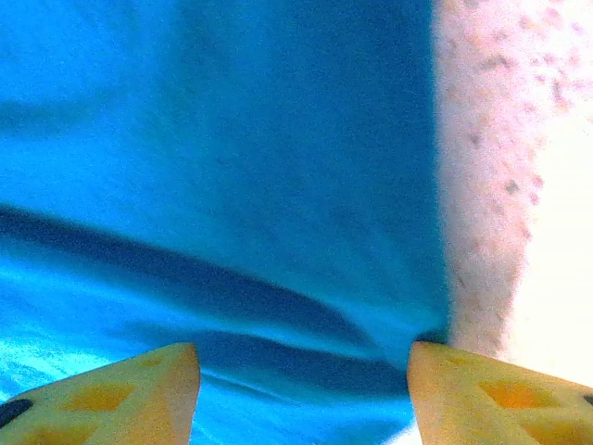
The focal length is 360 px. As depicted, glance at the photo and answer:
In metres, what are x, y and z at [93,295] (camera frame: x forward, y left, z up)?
(0.122, 0.070, -0.023)

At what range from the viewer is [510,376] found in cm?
7.1

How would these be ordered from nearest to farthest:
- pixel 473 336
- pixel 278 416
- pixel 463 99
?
pixel 463 99
pixel 473 336
pixel 278 416

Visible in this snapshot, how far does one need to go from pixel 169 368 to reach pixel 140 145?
55 millimetres

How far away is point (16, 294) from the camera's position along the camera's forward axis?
13.3 centimetres

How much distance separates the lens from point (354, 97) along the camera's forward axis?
75 mm

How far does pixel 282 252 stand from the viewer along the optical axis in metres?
0.10

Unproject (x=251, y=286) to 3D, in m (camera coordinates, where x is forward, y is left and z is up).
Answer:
(0.104, 0.013, -0.017)

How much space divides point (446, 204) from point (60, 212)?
0.11 m

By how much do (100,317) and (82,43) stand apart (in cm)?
9.0

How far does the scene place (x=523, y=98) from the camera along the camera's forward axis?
6.8 centimetres

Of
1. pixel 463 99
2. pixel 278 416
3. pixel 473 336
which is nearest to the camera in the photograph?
pixel 463 99

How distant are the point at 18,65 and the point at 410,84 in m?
0.10

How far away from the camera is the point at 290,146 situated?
0.08 m

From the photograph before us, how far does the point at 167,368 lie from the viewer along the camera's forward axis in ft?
0.25

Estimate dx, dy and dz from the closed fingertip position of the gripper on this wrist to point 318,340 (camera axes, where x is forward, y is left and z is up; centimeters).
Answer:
(1.2, -0.5, 0.1)

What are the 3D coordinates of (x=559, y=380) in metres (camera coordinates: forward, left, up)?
(0.068, -0.050, -0.029)

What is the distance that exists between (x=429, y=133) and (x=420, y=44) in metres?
0.02

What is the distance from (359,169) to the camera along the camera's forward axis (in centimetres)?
8.2

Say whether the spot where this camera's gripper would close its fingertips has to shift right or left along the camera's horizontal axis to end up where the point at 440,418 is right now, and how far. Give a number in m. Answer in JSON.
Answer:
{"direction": "right", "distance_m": 0.028}

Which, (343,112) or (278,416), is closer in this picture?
(343,112)

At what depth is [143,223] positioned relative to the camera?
10.5 cm

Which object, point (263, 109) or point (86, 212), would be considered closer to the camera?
point (263, 109)

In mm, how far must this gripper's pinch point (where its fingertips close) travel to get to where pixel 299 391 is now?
28

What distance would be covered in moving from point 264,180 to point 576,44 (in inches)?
2.58

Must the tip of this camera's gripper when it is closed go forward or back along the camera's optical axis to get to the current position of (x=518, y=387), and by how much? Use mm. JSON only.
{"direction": "back", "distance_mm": 23}
